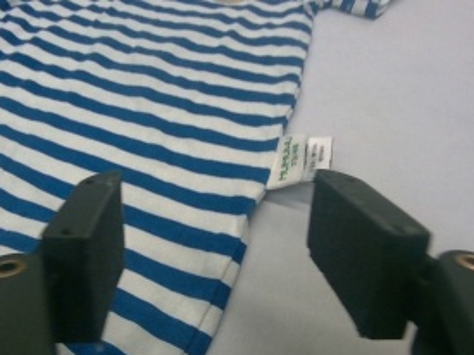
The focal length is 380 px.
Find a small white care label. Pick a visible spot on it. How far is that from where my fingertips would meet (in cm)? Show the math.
Where the fingertips would meet: at (220, 228), depth ≈ 11.2 cm
Small white care label: at (304, 150), depth ≈ 16.2 cm
Ahead = object depth − fingertip depth = 16.2 − 11.2 = 5.0 cm
Right of the fingertips ≈ 4.0 cm
Down from the fingertips ≈ -3.1 cm
Total distance = √(ahead² + right² + down²) = √(5.0² + 4.0² + (-3.1)²) = 7.1 cm
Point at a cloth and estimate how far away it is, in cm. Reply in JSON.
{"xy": [9, 97], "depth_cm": 21.5}
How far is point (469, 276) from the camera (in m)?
0.065
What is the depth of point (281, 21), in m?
0.248
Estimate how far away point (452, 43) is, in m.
0.223
